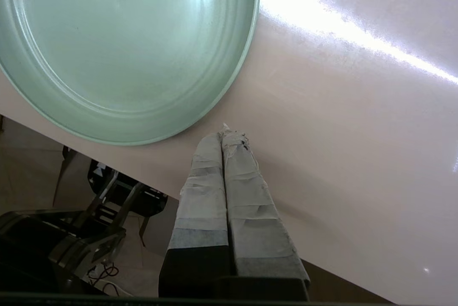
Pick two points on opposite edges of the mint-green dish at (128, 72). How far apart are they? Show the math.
Actual span ≈ 17.0 cm
Edge pixels: (4, 72), (237, 72)
Span in the image = 237 − 4 = 233 px
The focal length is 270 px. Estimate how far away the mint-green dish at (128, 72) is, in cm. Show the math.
Distance from the camera = focal length × actual span / span in the image = 270 × 17.0 / 233 = 19.7 cm
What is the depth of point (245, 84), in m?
0.198
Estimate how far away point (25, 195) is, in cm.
141.3
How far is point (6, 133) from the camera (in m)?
1.241
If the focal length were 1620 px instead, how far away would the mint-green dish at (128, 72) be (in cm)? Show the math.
Distance from the camera = focal length × actual span / span in the image = 1620 × 17.0 / 233 = 118.2 cm
